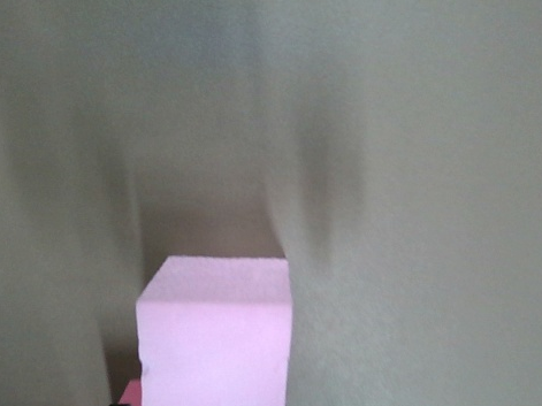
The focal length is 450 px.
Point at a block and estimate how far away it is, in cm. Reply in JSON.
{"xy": [214, 315], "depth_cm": 15.9}
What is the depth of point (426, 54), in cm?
20.2
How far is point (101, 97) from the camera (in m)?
0.199
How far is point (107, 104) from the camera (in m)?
0.200
